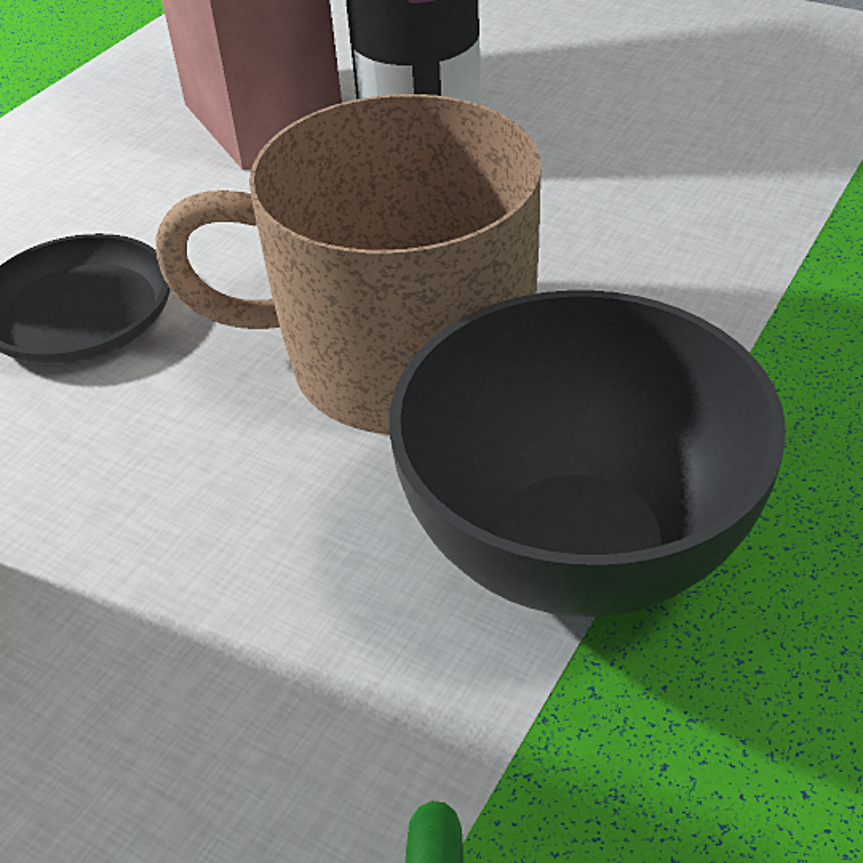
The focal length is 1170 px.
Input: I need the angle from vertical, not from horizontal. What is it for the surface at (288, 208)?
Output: Roughly 1°.
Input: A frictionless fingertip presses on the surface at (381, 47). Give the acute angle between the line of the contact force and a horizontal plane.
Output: Roughly 0°.
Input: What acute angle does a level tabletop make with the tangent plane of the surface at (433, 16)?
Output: Roughly 90°.
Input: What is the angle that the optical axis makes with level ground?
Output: Roughly 45°.
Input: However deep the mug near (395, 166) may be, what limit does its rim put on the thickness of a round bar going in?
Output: Roughly 8.7 cm.
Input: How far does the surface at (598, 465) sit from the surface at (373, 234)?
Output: Roughly 12.9 cm.
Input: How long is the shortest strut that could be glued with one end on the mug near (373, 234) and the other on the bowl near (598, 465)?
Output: Roughly 0.8 cm.
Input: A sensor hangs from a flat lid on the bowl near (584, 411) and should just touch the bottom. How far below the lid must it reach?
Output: Roughly 5.0 cm.
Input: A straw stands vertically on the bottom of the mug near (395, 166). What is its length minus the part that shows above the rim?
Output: Roughly 7.1 cm.
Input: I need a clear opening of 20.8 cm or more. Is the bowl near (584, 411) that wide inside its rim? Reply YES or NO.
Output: NO.
